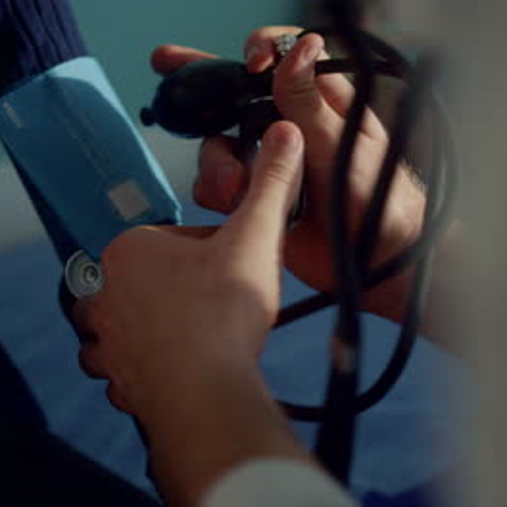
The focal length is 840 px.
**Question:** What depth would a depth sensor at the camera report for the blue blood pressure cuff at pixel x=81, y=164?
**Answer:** 54.4 cm

